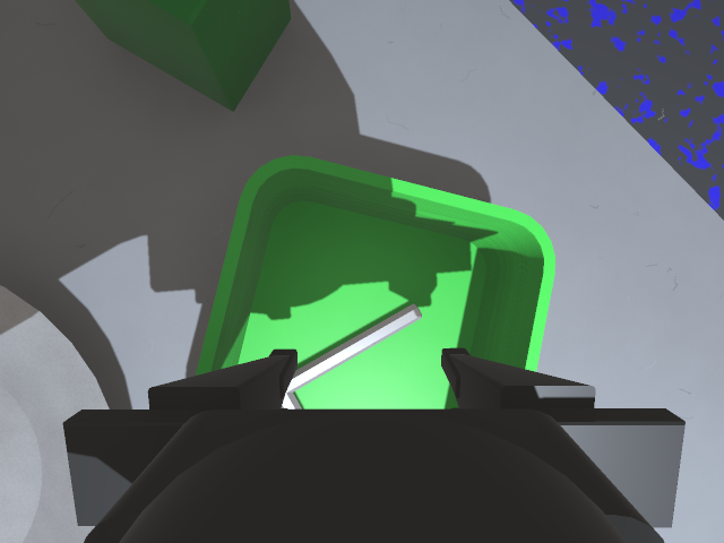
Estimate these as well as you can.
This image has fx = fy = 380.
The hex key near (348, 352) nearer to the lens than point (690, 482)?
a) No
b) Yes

b

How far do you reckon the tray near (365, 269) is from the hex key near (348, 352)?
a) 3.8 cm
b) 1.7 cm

a

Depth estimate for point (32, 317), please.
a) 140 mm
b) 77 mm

a

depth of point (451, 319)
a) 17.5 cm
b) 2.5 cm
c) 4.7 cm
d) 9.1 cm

a

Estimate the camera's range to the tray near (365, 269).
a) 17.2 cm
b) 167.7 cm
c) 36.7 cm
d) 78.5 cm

a

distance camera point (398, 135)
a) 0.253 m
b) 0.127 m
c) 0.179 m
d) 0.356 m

c

